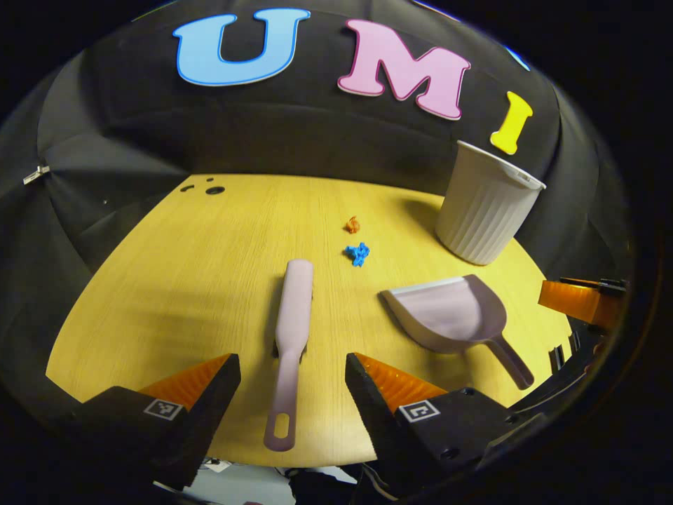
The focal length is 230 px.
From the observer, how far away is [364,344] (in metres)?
0.261

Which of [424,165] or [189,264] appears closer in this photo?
[189,264]

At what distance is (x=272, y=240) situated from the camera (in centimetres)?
39.2

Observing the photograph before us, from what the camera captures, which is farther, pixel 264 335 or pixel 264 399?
pixel 264 335

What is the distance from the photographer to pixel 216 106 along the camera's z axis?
397 mm

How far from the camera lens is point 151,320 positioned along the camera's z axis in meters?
0.209

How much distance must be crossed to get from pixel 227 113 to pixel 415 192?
63.3 cm

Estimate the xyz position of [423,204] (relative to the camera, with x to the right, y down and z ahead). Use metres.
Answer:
(0.274, -0.165, 0.644)

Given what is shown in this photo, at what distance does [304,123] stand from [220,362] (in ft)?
2.006

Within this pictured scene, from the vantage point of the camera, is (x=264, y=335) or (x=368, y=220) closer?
(x=264, y=335)

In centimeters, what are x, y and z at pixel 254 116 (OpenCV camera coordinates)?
(-19.3, -41.0, 45.6)

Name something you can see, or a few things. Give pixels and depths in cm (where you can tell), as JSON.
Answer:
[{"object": "blue scrap", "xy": [358, 253], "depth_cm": 38.6}, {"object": "small broom", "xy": [291, 330]}, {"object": "orange scrap", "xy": [352, 224], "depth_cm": 45.6}, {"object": "desktop", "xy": [183, 281], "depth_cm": 27.6}]

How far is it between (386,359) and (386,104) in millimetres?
634

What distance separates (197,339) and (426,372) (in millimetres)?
291

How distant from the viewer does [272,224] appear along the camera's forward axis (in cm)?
43.0

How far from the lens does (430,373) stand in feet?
0.759

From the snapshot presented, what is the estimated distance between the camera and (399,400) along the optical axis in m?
0.082

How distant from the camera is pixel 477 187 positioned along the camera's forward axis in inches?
12.73
